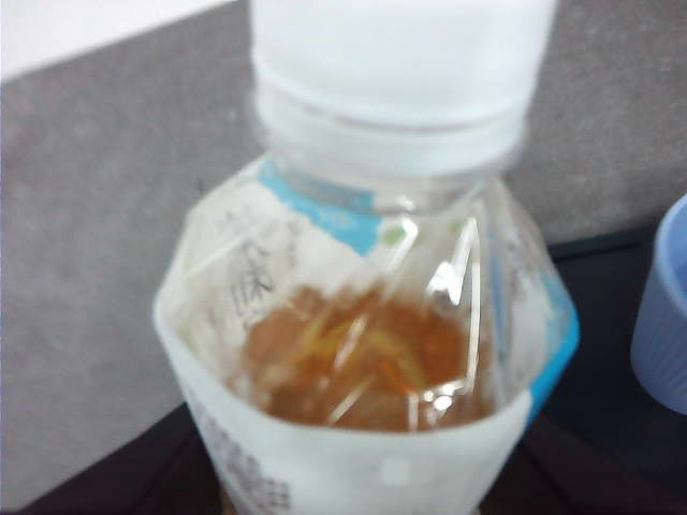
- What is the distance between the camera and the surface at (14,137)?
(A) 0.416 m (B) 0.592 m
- (B) 0.592 m
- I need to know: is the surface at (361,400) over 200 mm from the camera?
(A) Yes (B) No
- (B) No
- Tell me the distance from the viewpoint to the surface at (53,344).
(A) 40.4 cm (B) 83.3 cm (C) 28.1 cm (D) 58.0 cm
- (A) 40.4 cm
